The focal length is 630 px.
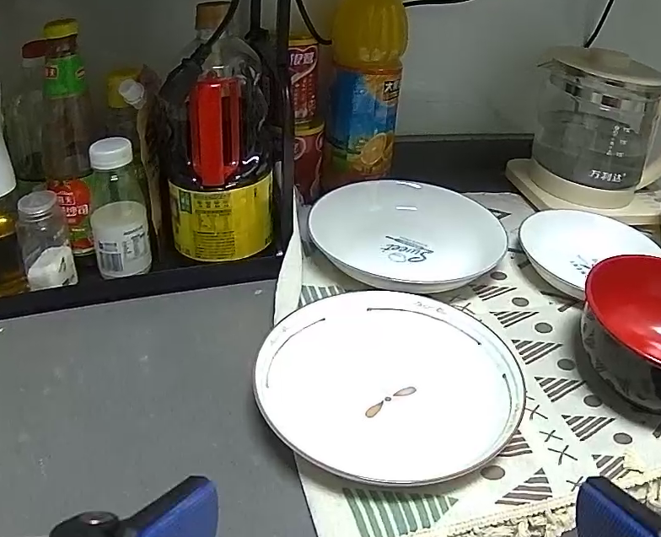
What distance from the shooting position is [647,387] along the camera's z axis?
0.436 meters

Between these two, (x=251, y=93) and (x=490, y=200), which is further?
(x=490, y=200)

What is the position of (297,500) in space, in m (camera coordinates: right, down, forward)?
(-0.025, 0.157, 0.407)

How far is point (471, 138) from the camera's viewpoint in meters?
0.840

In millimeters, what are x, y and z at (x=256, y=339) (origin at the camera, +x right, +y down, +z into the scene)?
(-65, 61, 546)

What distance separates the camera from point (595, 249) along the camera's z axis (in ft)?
2.252

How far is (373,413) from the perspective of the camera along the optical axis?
1.530ft

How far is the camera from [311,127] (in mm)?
708

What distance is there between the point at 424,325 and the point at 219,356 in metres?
0.178

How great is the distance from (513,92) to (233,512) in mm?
680

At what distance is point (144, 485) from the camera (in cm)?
41.2

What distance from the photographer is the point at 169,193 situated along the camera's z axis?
586 millimetres

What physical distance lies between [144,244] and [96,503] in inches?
10.54

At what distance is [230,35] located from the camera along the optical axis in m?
0.523

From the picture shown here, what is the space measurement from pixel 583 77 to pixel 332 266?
1.204 ft

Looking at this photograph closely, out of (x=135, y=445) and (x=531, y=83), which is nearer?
(x=135, y=445)

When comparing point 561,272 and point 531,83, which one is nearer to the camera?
point 561,272

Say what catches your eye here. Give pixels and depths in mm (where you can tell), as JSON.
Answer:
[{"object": "smaller white dish", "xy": [576, 249], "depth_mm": 684}, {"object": "shallow white dish", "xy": [407, 234], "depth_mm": 689}, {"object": "flat white plate", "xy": [390, 389], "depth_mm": 487}, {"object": "glass kettle", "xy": [601, 131]}]
